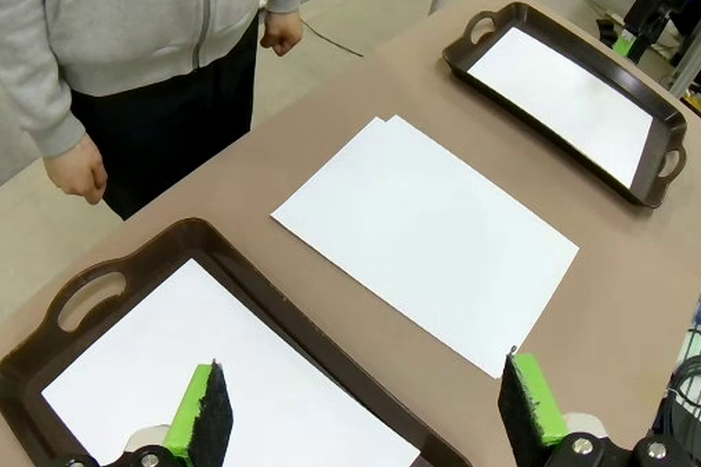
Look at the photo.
The object referred to as the sheet seen at <458, 256> is roughly 303 mm long.
The sheet seen at <458, 256> lies at roughly 551 mm from the camera.
